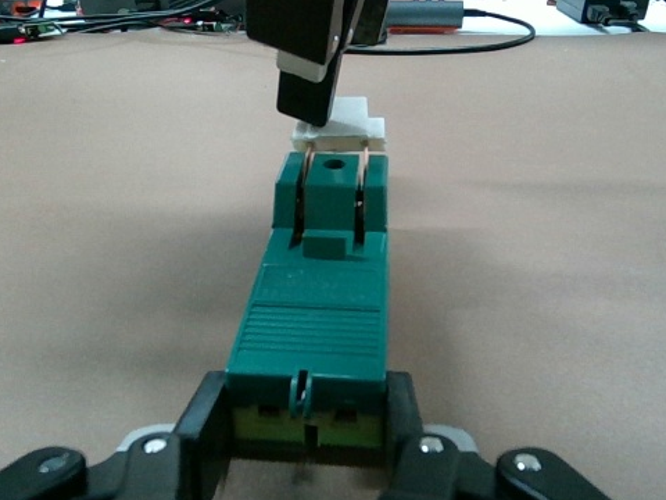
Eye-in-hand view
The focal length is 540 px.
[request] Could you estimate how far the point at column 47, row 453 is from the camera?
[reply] 113 millimeters from the camera.
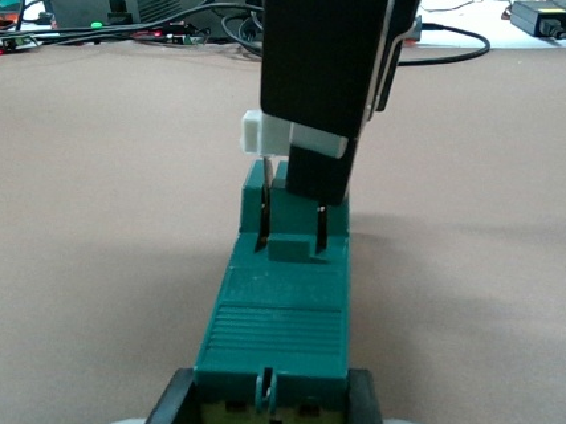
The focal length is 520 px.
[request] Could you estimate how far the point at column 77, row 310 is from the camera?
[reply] 215 millimeters from the camera.
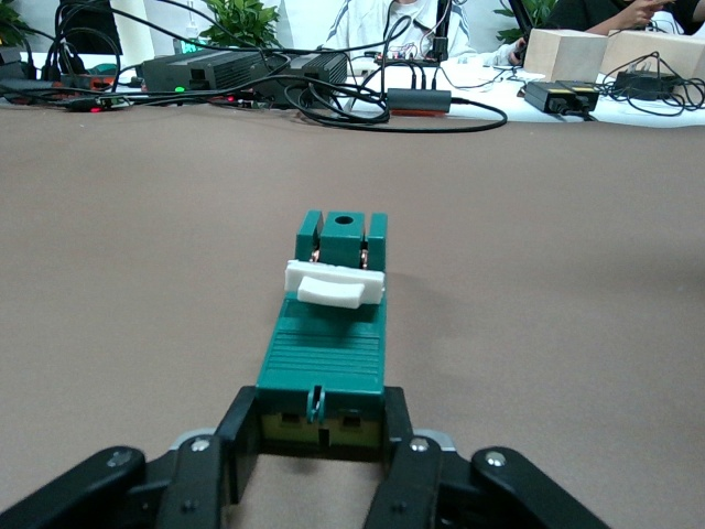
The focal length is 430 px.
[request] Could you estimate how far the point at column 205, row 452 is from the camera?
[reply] 113 millimeters from the camera.
